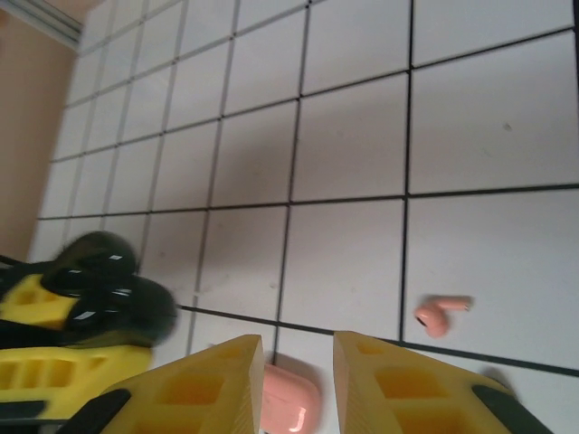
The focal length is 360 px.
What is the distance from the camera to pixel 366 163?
0.901 ft

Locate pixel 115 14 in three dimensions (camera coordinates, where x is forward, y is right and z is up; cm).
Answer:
(59.3, -29.2, 34.7)

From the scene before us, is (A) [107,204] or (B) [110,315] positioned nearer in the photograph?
(B) [110,315]

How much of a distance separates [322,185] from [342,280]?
0.260ft

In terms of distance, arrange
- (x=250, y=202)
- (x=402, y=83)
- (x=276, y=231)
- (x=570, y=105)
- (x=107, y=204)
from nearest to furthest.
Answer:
1. (x=570, y=105)
2. (x=402, y=83)
3. (x=276, y=231)
4. (x=250, y=202)
5. (x=107, y=204)

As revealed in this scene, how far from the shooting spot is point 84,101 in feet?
1.93

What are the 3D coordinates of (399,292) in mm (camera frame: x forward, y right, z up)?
(241, 74, -48)

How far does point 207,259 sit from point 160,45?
32.6cm

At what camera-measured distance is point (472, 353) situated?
21.0cm

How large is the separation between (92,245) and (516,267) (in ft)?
0.72

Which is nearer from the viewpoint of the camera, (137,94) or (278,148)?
(278,148)

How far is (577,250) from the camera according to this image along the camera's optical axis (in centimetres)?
19.2

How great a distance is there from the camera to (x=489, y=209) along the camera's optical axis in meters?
0.22

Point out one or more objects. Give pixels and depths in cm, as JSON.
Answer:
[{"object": "pink earbud", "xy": [441, 314], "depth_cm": 22.2}]

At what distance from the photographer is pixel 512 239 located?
21.1 centimetres

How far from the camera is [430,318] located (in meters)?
0.21

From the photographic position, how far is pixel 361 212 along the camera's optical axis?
0.882 feet

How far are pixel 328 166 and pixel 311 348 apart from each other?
14.4cm
